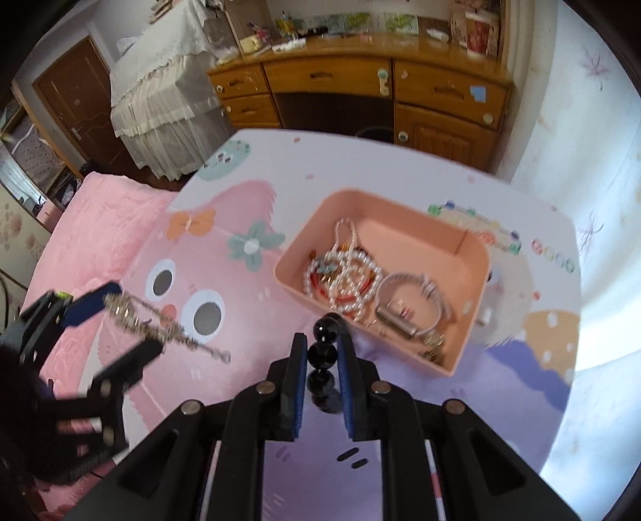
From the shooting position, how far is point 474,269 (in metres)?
0.207

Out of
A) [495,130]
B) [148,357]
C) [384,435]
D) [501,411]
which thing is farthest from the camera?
[495,130]

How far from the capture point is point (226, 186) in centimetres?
36.5

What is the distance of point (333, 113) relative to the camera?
1.059m

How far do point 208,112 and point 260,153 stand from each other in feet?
3.219

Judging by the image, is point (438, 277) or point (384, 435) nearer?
point (384, 435)

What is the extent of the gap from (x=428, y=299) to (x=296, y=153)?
30.5cm

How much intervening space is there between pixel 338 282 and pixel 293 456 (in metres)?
0.180

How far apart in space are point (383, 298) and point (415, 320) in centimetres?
3.8

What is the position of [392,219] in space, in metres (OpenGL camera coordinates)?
(0.077, 0.062, -0.253)

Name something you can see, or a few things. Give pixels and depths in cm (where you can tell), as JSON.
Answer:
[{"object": "black bead bracelet", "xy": [322, 355]}, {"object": "pink tray", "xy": [467, 255], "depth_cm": 22.0}]

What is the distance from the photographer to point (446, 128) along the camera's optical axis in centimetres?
58.8

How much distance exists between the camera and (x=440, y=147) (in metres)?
0.663

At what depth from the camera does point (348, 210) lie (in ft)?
0.889

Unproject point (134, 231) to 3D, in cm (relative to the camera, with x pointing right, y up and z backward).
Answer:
(-57.3, 13.6, -58.2)

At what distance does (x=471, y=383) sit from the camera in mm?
185

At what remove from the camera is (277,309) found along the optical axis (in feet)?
0.839

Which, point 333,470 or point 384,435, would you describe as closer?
point 384,435
